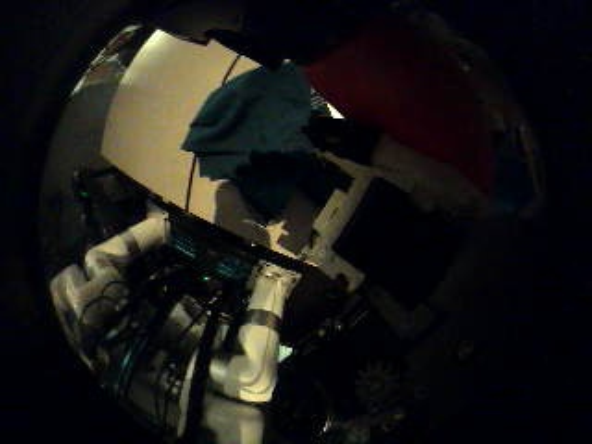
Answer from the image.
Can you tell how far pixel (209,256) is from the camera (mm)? Along the camera's viewing axis, pixel (209,256) is 413 mm out.
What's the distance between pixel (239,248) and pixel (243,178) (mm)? The distance of pixel (239,248) from pixel (243,178) is about 235 mm.
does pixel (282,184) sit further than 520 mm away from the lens no
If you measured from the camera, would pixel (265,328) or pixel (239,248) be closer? Checking pixel (265,328) against pixel (239,248), the one with less depth is pixel (265,328).
